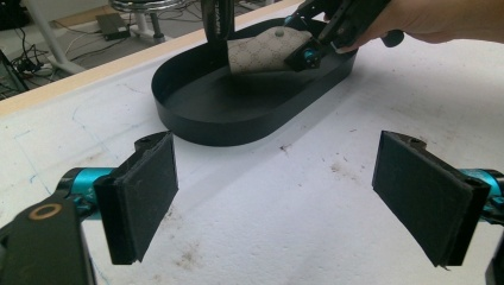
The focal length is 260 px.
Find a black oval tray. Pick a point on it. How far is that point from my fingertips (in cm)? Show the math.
Where the fingertips would meet: at (274, 159), depth ≈ 11.4 cm
Black oval tray: at (222, 109), depth ≈ 28.9 cm
Ahead = object depth - fingertip depth = 28.9 - 11.4 = 17.5 cm
Right of the fingertips ≈ -4.2 cm
Down from the fingertips ≈ -4.4 cm
Straight-line distance = √(ahead² + right² + down²) = √(17.5² + (-4.2)² + (-4.4)²) = 18.5 cm
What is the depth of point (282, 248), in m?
0.180
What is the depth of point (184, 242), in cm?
18.2
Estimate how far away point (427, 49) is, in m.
0.412
